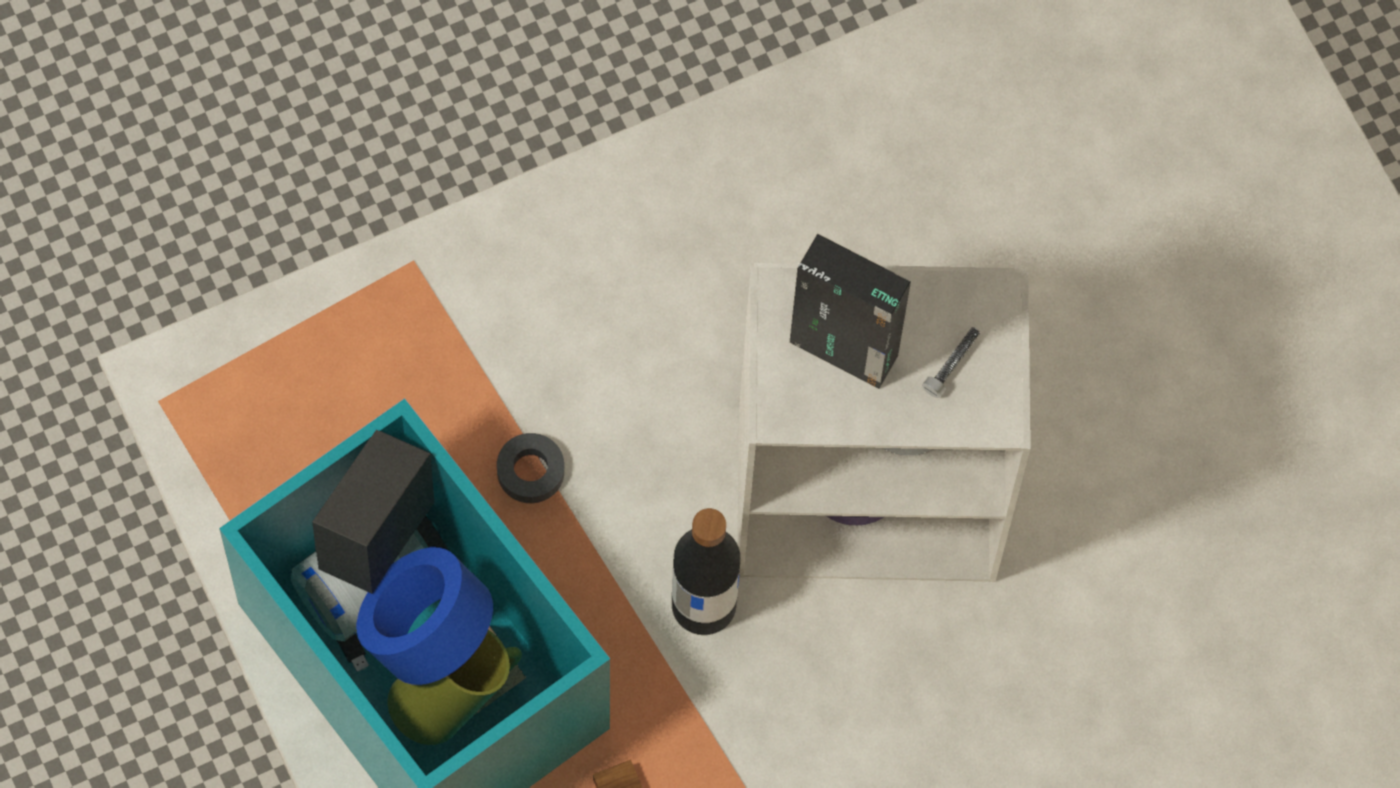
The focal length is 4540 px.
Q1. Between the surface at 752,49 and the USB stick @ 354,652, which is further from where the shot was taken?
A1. surface at 752,49

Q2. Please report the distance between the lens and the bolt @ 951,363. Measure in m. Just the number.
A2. 3.84

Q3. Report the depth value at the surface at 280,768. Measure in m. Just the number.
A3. 4.74

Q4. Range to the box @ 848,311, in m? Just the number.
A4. 3.73

